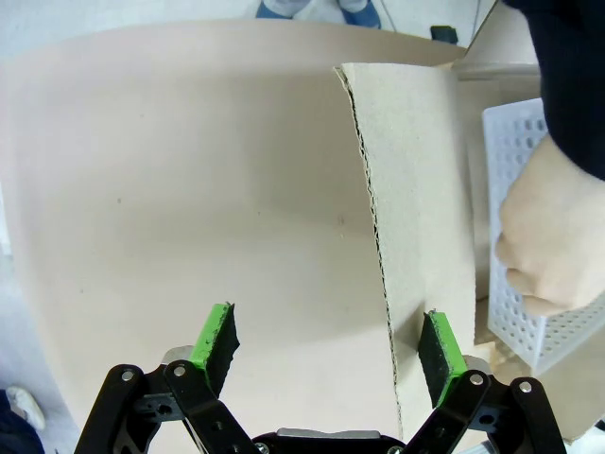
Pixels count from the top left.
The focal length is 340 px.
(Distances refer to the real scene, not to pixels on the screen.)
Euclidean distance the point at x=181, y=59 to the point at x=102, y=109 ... 78 millimetres
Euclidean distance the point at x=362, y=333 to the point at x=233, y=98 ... 257 millimetres
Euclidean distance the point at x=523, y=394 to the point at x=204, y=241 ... 257 millimetres
